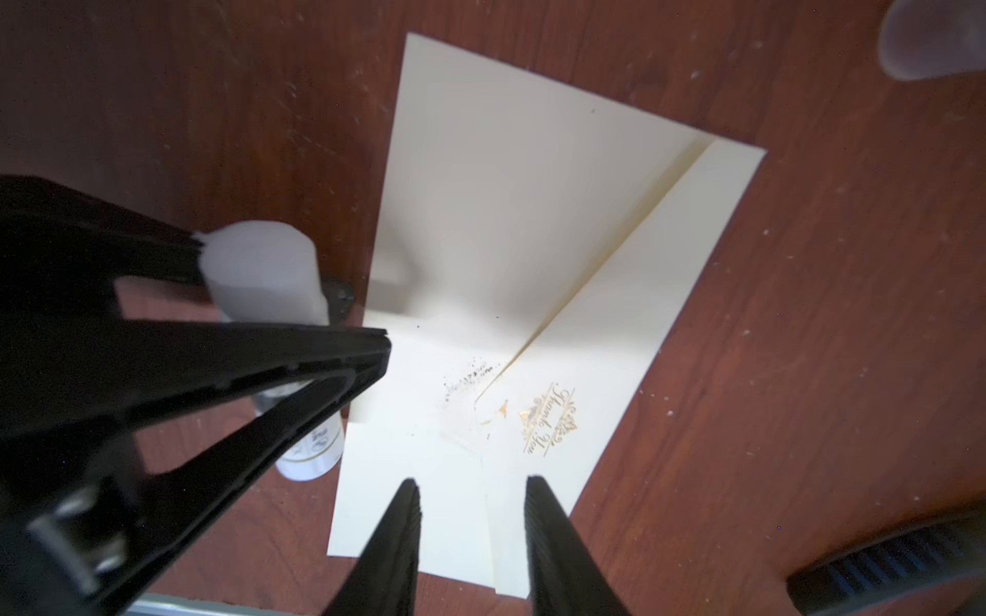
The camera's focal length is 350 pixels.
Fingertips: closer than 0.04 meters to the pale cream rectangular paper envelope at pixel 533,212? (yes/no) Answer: no
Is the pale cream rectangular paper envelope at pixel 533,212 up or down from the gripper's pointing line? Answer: up
